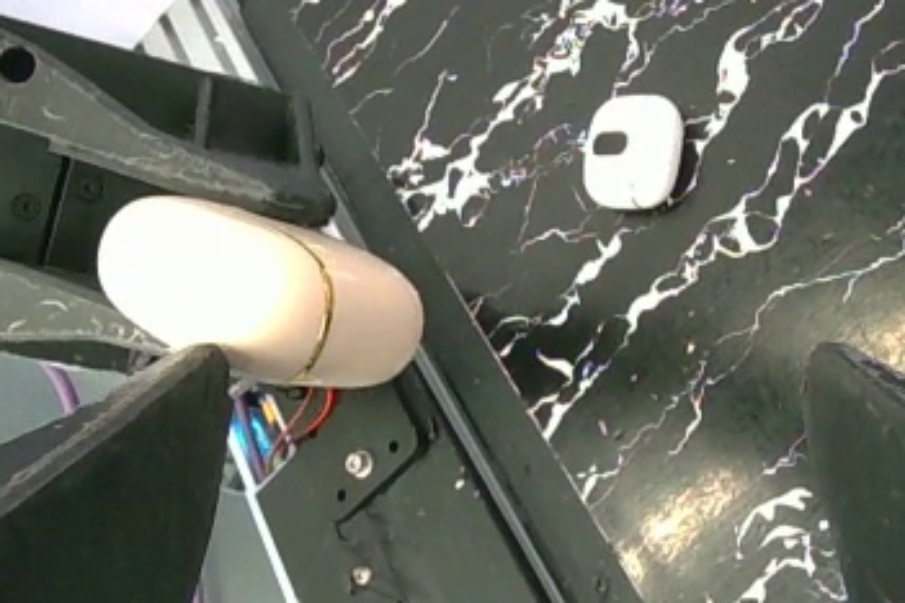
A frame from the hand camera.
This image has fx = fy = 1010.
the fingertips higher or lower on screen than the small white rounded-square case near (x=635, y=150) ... lower
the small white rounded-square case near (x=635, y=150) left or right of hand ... right
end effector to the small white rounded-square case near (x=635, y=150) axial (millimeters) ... 240
